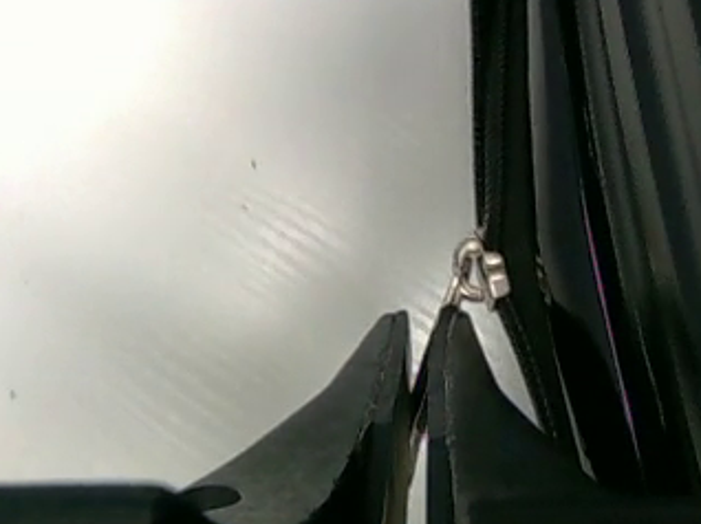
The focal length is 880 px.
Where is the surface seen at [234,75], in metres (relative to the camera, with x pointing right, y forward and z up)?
(-0.039, 0.299, 0.063)

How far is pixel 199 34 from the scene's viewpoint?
0.30 metres

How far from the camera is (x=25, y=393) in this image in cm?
28.2

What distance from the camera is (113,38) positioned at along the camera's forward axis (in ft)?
1.02

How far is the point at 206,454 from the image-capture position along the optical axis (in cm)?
26.8

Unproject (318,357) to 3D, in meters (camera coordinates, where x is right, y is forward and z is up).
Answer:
(-0.009, 0.269, -0.029)

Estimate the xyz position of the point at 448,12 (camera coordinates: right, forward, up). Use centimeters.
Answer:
(3.4, 29.2, 8.5)

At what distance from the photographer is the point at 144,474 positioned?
27.0cm

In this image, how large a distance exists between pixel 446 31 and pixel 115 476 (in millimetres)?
175

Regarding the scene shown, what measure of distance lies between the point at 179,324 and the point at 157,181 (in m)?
0.05

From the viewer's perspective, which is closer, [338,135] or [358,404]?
[358,404]

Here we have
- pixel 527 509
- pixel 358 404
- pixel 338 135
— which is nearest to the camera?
pixel 527 509

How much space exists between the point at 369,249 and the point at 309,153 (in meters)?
0.04

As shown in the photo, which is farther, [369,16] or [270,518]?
[369,16]

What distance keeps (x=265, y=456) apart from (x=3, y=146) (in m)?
0.25

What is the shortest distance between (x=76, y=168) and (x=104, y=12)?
0.192ft

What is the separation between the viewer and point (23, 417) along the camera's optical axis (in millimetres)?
281

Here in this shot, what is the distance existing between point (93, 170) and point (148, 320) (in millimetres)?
56

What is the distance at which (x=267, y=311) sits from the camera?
0.28 meters

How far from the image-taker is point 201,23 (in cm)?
30.6

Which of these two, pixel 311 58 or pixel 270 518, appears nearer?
pixel 270 518

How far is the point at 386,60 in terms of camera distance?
29.1cm

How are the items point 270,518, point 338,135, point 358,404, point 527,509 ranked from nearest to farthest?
point 527,509
point 270,518
point 358,404
point 338,135
